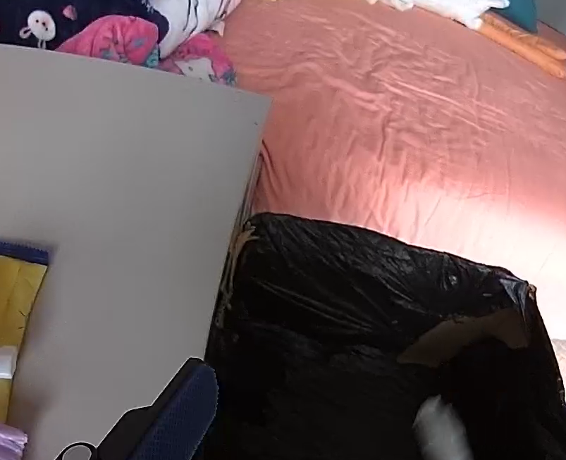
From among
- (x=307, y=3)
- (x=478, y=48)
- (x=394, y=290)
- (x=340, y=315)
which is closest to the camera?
(x=394, y=290)

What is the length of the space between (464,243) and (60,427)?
838 millimetres

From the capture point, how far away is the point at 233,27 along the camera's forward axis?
3.079 feet

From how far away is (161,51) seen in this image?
24.10 inches

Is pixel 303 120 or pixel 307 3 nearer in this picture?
pixel 303 120

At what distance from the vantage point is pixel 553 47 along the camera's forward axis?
1.259 meters

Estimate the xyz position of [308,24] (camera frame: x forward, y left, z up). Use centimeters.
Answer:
(103.4, -4.0, 52.7)

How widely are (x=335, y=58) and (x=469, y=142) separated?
1.207 feet

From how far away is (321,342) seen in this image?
0.523 metres

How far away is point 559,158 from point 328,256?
0.897 meters

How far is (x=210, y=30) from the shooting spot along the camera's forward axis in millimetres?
881

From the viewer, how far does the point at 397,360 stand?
0.548m

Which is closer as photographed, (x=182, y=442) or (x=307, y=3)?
(x=182, y=442)

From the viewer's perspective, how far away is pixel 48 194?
0.261 metres

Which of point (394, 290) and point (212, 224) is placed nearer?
point (212, 224)

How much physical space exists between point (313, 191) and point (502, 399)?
51.2cm

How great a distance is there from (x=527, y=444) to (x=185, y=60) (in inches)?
28.08

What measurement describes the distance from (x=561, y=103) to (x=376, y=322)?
1158mm

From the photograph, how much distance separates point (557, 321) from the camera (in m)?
1.027

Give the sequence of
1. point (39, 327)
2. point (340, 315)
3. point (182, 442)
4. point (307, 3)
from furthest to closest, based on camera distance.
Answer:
point (307, 3), point (340, 315), point (39, 327), point (182, 442)

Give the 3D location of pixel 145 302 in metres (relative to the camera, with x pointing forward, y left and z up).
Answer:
(0.235, 0.079, -0.039)

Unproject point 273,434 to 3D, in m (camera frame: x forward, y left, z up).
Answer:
(0.457, 0.021, -0.229)

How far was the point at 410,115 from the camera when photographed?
90.4 centimetres
